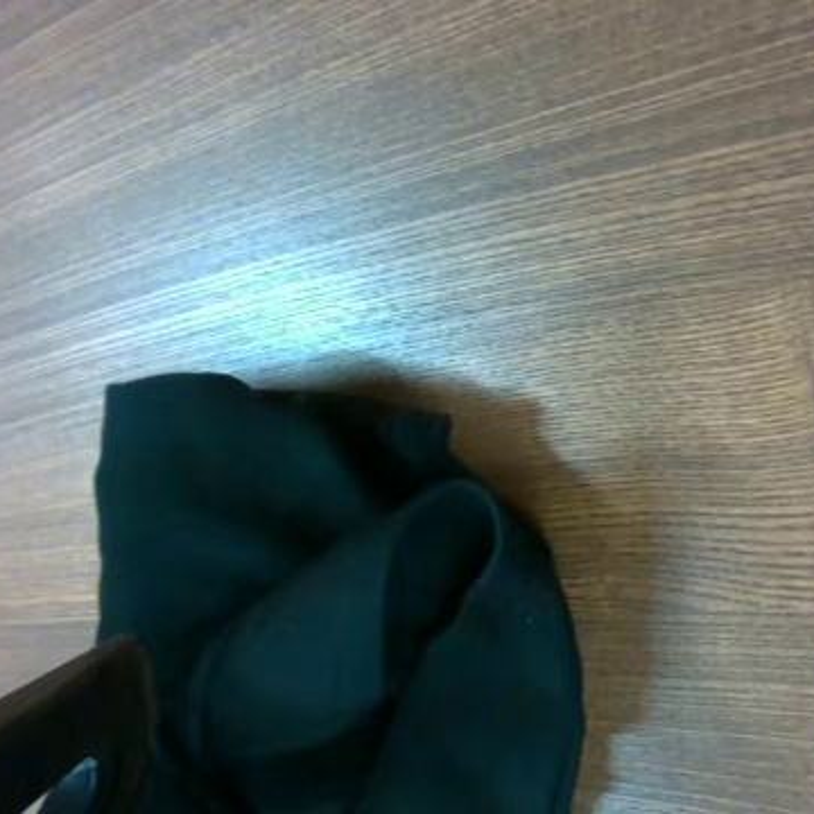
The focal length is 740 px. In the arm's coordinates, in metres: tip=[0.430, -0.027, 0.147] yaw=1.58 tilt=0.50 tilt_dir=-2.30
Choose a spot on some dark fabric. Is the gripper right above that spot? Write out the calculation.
Dark fabric: at (328, 584)
Spot straight below the gripper: (695, 469)
Offset right in the image ~ -0.103 m
Offset up in the image ~ -0.035 m
Image right, in the arm's axes = (cos(yaw), sin(yaw)) = (cos(1.58), sin(1.58)) = (-0.009, 1.000)
Image up, in the arm's axes = (-sin(yaw), cos(yaw)) = (-1.000, -0.009)
Move = offset right * image right + offset up * image up = -0.103 * (-0.009, 1.000) + (-0.035) * (-1.000, -0.009) = (0.036, -0.103) m
New position = tip + move = (0.430, -0.027) + (0.036, -0.103) = (0.466, -0.130) m
Distance to move = sqrt(0.036**2 + (-0.103)**2) = 0.109 m
Lined up (within 0.02 m)? 0.109 >= 0.02, so no
